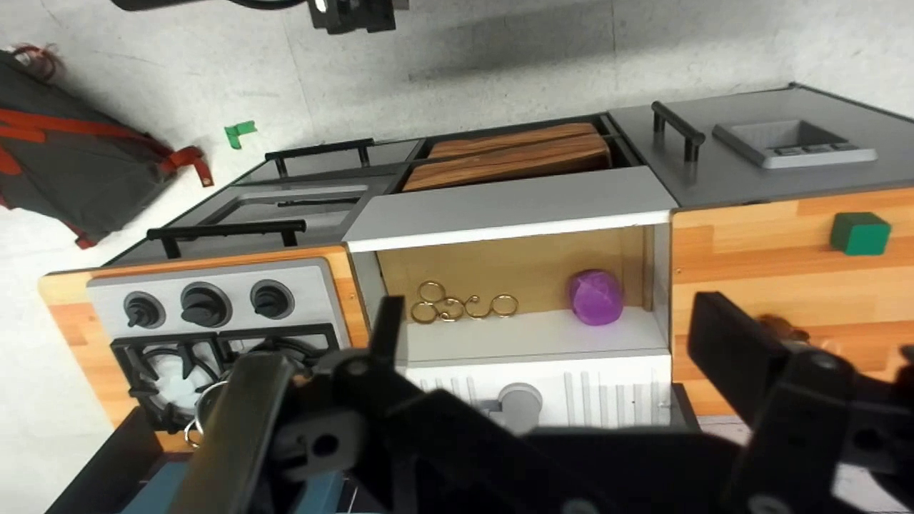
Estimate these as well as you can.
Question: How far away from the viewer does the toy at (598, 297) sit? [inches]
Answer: It's 24.3in away.

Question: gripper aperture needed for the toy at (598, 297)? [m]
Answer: About 0.065m, judging by the image.

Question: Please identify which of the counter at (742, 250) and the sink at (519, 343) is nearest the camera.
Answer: Going with the counter.

